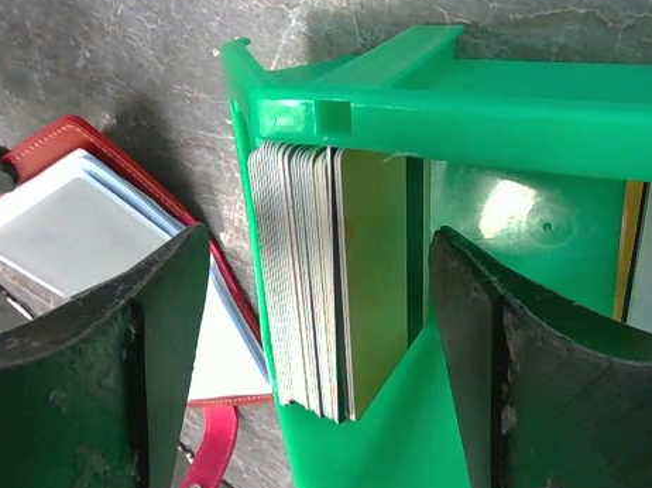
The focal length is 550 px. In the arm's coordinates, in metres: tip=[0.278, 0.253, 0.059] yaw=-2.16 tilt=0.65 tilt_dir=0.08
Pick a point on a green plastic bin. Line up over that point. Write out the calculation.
Green plastic bin: at (532, 145)
Where the gripper would land: (317, 237)
Error right in the image ≈ 0.053 m
Error up in the image ≈ 0.044 m
Image right, in the arm's axes = (cos(yaw), sin(yaw)) = (cos(-2.16), sin(-2.16)) = (-0.556, -0.831)
Image up, in the arm's axes = (-sin(yaw), cos(yaw)) = (0.831, -0.556)
Move = error right × image right + error up × image up = 0.053 × (-0.556, -0.831) + 0.044 × (0.831, -0.556) = (0.007, -0.069) m
Goal = tip + move = (0.278, 0.253) + (0.007, -0.069) = (0.285, 0.184) m
Length of the move = √(0.007² + (-0.069)²) = 0.069 m
Lined up before the move (within 0.02 m)? 0.069 ≥ 0.02, so no
